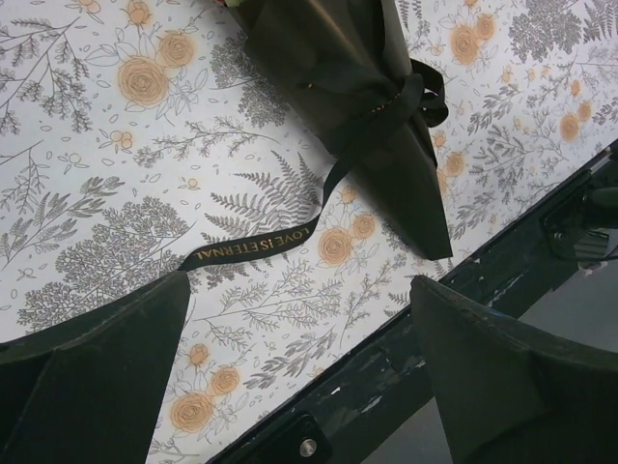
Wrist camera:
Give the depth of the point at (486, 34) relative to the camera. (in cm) 45.9 cm
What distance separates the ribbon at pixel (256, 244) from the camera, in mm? 365 mm
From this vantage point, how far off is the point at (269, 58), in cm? 31.0 cm
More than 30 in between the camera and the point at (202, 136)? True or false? False
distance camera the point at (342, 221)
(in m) 0.404 m
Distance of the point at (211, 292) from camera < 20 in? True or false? True
